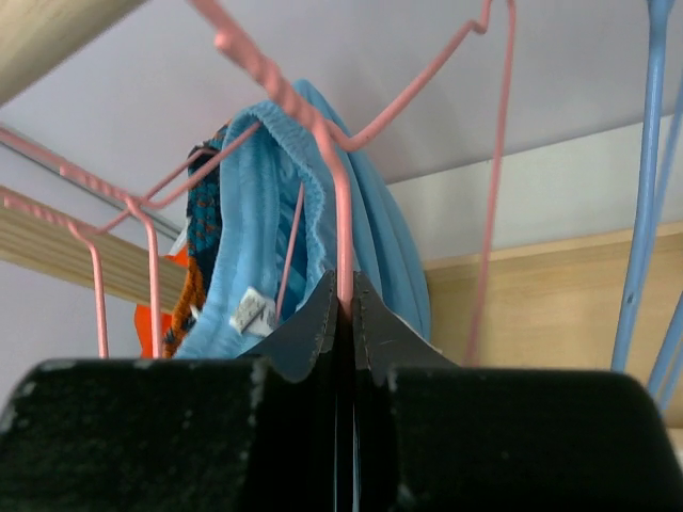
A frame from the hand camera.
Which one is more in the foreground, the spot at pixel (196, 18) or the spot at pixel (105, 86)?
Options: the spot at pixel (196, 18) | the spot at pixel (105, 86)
the spot at pixel (196, 18)
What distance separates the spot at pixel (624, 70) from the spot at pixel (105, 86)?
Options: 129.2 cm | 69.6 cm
69.6 cm
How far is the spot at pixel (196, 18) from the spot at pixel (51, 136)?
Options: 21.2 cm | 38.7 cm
38.7 cm
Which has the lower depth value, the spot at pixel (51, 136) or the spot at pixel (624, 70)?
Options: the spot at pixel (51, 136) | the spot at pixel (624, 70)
the spot at pixel (624, 70)
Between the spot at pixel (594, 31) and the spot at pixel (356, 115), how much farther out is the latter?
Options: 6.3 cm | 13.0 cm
13.0 cm
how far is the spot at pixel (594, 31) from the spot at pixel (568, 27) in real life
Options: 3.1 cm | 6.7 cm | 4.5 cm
3.1 cm
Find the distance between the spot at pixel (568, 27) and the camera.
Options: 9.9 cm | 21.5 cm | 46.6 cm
46.6 cm
